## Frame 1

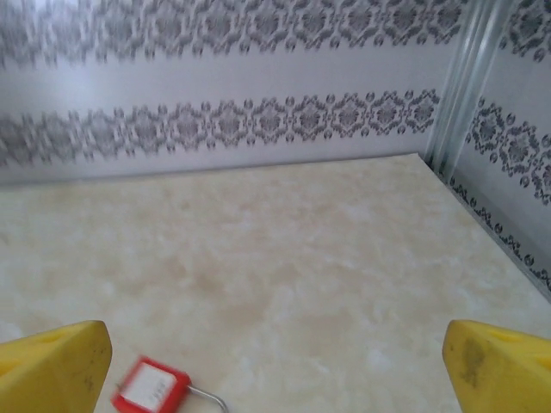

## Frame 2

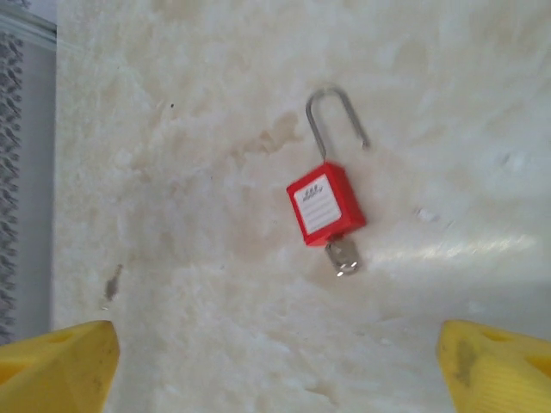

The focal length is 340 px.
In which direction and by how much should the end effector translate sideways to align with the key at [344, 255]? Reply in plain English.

In the left-right direction, the key at [344, 255] is displaced from the claw by 4.6 cm right.

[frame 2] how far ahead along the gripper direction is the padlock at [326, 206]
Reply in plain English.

The fingertips would come level with the padlock at [326, 206] after a forward move of 12.6 cm.

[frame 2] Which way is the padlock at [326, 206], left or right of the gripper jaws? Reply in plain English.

The padlock at [326, 206] is positioned to the gripper's right.

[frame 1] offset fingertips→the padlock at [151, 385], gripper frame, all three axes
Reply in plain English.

Measured from the fingertips in the gripper frame, the padlock at [151, 385] lies 9.5 cm left, 16.0 cm down and 10.4 cm forward.

